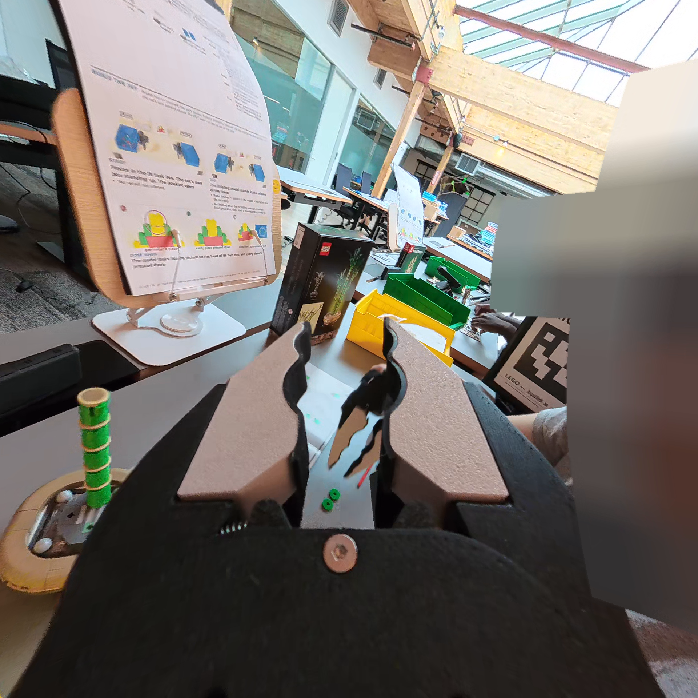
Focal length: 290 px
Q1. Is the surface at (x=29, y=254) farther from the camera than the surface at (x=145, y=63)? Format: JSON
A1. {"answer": true}

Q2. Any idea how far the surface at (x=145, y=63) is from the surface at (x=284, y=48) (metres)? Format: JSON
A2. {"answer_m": 5.903}

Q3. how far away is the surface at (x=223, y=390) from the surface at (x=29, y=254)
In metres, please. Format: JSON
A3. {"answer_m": 2.426}

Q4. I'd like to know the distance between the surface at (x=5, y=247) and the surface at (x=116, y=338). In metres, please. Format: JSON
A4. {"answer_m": 1.978}

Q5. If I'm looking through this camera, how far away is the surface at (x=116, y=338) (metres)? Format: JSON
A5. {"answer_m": 0.491}

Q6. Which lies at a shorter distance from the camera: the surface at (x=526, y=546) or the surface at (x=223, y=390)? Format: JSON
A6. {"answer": "surface at (x=526, y=546)"}

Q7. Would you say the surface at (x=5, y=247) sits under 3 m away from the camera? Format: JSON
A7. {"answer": true}

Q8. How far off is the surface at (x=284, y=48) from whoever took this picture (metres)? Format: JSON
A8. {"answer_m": 4.422}

